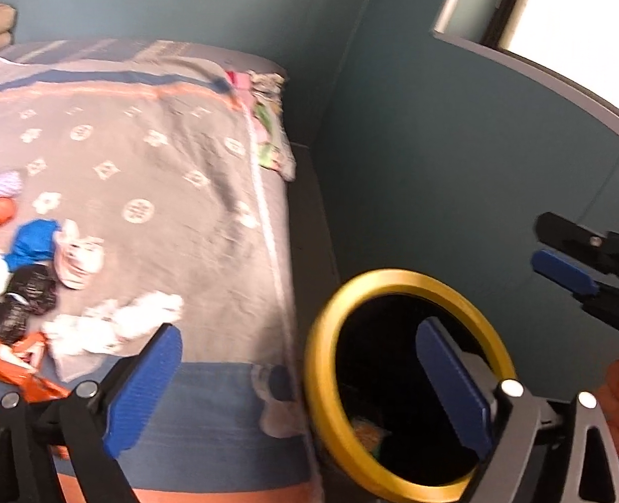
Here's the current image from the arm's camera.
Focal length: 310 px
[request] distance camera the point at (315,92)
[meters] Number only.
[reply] 1.596
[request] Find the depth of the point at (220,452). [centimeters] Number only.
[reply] 22.3
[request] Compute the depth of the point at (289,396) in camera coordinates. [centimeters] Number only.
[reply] 28.8
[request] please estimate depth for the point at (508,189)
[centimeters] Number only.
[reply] 47.5
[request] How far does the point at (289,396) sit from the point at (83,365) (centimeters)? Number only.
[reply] 20.9
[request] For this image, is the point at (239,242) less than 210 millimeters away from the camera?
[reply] no
